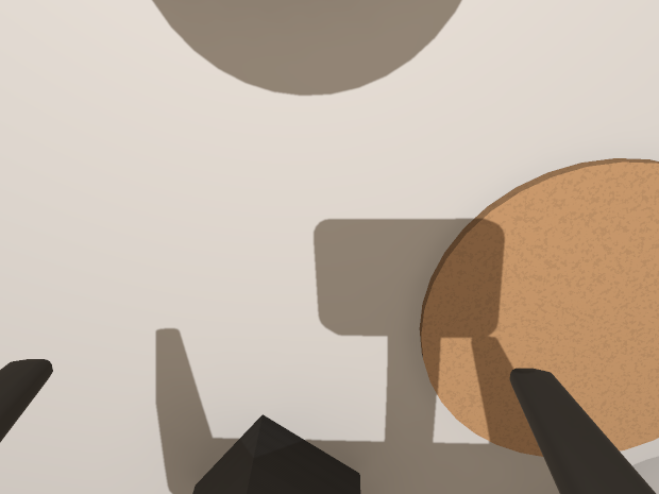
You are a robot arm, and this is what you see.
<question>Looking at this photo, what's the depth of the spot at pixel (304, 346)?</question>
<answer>168 mm</answer>
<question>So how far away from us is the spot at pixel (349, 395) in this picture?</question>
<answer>176 mm</answer>
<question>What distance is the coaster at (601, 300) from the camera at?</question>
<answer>154 mm</answer>
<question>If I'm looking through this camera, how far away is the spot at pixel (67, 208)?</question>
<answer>151 mm</answer>
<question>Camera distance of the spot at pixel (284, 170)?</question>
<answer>145 mm</answer>
